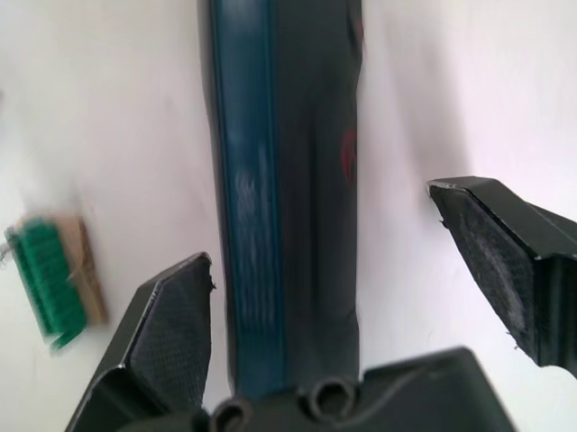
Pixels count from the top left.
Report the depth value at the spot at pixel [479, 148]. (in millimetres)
Depth: 107 mm.
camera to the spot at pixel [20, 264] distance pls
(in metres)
Around 0.131 m.
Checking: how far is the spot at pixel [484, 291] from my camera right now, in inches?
Its depth is about 3.3 in.
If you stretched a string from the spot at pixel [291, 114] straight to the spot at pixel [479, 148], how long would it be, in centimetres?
The distance is about 6.3 cm.
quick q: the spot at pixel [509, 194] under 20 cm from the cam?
Yep.
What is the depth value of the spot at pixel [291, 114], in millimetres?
81 mm or so.
